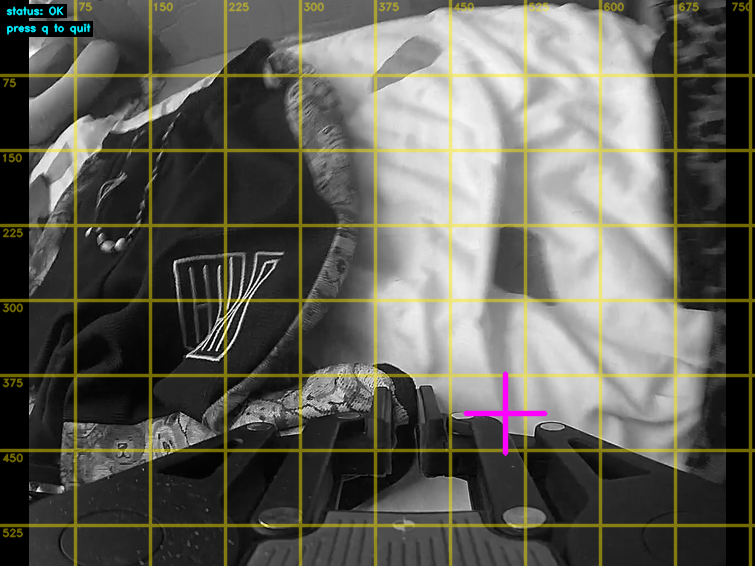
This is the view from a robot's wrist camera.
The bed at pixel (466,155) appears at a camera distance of 10.1 in.
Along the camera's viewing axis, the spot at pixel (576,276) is 7.8 in out.
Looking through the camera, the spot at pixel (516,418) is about 6.8 in away.
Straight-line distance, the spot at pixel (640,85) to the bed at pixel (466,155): 5.5 in.
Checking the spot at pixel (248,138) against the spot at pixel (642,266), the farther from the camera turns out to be the spot at pixel (248,138).
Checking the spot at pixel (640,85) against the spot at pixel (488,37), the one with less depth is the spot at pixel (640,85).
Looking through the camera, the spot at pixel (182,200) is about 13.0 in away.
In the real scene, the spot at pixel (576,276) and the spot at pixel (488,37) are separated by 9.0 in, point to point.
